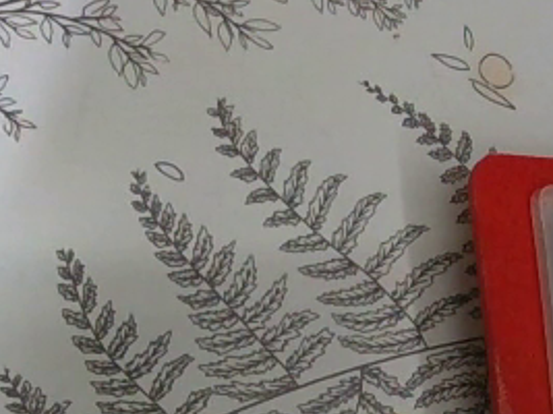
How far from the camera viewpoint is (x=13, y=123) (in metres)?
0.133

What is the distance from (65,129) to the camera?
0.135 meters

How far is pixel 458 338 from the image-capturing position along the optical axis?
0.473ft

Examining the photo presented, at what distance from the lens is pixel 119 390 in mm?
127

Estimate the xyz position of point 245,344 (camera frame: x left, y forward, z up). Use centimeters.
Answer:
(0.5, 13.4, -2.3)

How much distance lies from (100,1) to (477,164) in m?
0.073

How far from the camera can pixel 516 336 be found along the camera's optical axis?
135 mm

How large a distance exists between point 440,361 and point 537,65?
0.209 feet

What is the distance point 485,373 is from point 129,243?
67 millimetres

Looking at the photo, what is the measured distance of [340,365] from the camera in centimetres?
13.7

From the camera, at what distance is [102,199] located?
134mm

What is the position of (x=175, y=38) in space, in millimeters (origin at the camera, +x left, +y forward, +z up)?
(18, 145, 30)

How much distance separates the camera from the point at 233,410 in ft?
0.429

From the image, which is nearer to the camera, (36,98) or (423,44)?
(36,98)

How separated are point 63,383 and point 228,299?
0.030 metres

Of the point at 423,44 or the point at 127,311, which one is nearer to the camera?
the point at 127,311

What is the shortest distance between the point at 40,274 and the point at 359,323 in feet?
0.179

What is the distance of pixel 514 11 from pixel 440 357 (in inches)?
2.84

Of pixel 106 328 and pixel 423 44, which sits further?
pixel 423 44

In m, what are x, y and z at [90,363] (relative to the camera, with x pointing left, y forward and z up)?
(0.030, 0.127, -0.025)

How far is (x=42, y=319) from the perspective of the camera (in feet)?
0.416
